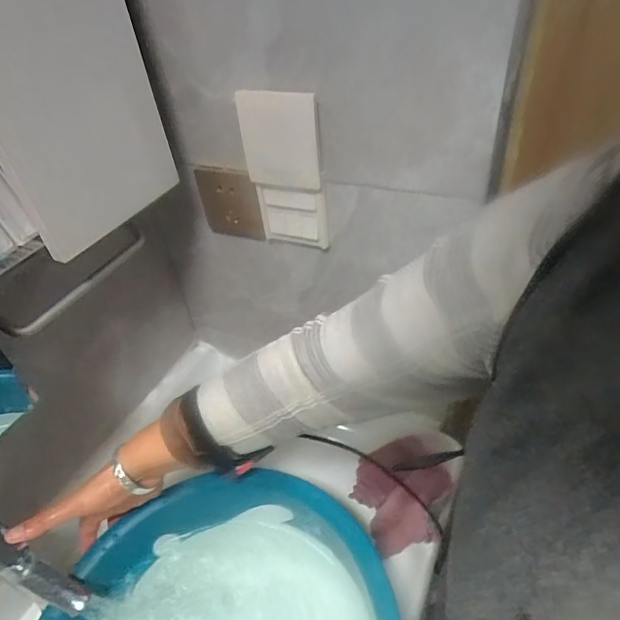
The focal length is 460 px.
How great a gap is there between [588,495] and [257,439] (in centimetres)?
29.7

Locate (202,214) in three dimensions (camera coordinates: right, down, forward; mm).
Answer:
(-145, -129, 623)

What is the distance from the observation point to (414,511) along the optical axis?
591mm

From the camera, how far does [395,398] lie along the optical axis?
0.365 metres

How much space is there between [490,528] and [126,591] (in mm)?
474

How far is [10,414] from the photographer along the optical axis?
2.420ft

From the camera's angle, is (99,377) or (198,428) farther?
(99,377)

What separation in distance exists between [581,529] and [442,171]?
12.93 inches

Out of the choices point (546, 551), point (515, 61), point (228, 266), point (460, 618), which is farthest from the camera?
point (228, 266)

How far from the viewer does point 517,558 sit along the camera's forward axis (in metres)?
0.217

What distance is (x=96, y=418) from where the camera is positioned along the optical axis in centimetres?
69.3

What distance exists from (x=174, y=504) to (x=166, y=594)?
97 mm

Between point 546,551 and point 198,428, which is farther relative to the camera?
point 198,428

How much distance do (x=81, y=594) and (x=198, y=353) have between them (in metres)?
0.386

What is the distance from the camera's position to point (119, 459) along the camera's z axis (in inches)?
19.01

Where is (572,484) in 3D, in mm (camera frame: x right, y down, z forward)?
(115, 77, 202)

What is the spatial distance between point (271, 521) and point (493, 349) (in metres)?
0.410

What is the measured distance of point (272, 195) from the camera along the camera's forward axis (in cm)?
52.4

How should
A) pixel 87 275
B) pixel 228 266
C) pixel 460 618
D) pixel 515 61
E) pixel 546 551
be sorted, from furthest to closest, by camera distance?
pixel 228 266
pixel 87 275
pixel 515 61
pixel 460 618
pixel 546 551

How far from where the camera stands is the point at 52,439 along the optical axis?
25.19 inches

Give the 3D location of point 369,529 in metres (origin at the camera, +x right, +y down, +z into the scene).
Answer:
(0.079, 0.293, 0.613)

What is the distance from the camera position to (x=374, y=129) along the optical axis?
16.87 inches

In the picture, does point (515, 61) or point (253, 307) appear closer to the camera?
point (515, 61)
